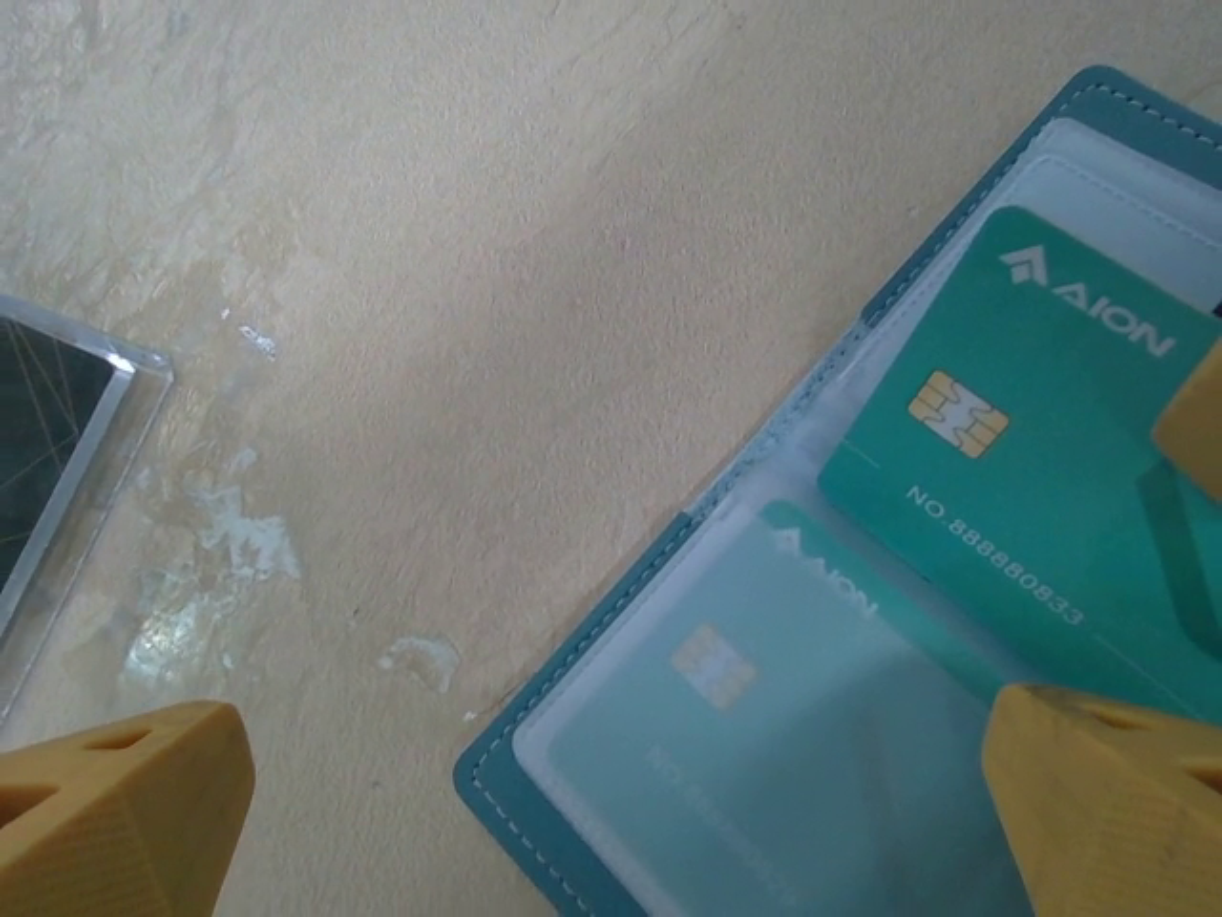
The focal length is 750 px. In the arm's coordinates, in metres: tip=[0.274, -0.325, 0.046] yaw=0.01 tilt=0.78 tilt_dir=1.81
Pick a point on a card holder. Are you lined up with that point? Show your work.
Card holder: pixel (655, 774)
Where the gripper would land if lowered vertically: (641, 717)
Error right in the image ≈ 0.002 m
Error up in the image ≈ -0.008 m
Image right, in the arm's axes = (cos(yaw), sin(yaw)) = (cos(0.01), sin(0.01)) = (1.000, 0.010)
Image up, in the arm's axes = (-sin(yaw), cos(yaw)) = (-0.010, 1.000)
Move = error right × image right + error up × image up = 0.002 × (1.000, 0.010) + (-0.008) × (-0.010, 1.000) = (0.002, -0.008) m
Goal = tip + move = (0.274, -0.325) + (0.002, -0.008) = (0.276, -0.333) m
Distance to move = √(0.002² + (-0.008)²) = 0.008 m
Lined up (within 0.02 m)? 0.008 < 0.02, so yes
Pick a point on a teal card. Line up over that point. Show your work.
Teal card: pixel (760, 749)
Where the gripper would land if lowered vertically: (641, 717)
Error right in the image ≈ 0.018 m
Error up in the image ≈ -0.004 m
Image right, in the arm's axes = (cos(yaw), sin(yaw)) = (cos(0.01), sin(0.01)) = (1.000, 0.010)
Image up, in the arm's axes = (-sin(yaw), cos(yaw)) = (-0.010, 1.000)
Move = error right × image right + error up × image up = 0.018 × (1.000, 0.010) + (-0.004) × (-0.010, 1.000) = (0.018, -0.004) m
Goal = tip + move = (0.274, -0.325) + (0.018, -0.004) = (0.292, -0.329) m
Distance to move = √(0.018² + (-0.004)²) = 0.018 m
Lined up before moving (within 0.02 m)? 0.018 < 0.02, so yes
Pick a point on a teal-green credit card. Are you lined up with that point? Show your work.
Teal-green credit card: pixel (999, 459)
Where the gripper would land if lowered vertically: (641, 717)
Error right in the image ≈ 0.049 m
Error up in the image ≈ 0.031 m
Image right, in the arm's axes = (cos(yaw), sin(yaw)) = (cos(0.01), sin(0.01)) = (1.000, 0.010)
Image up, in the arm's axes = (-sin(yaw), cos(yaw)) = (-0.010, 1.000)
Move = error right × image right + error up × image up = 0.049 × (1.000, 0.010) + 0.031 × (-0.010, 1.000) = (0.049, 0.031) m
Goal = tip + move = (0.274, -0.325) + (0.049, 0.031) = (0.323, -0.294) m
Distance to move = √(0.049² + 0.031²) = 0.058 m
Lined up (within 0.02 m)? 0.058 ≥ 0.02, so no
